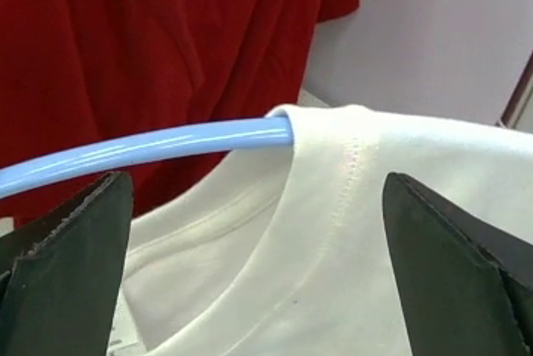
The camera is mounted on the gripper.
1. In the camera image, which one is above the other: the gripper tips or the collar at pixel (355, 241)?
The gripper tips
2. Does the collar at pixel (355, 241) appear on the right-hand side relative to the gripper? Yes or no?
Yes
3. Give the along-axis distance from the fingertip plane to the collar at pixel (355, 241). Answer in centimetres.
1.0 centimetres
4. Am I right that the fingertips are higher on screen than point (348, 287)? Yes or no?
Yes
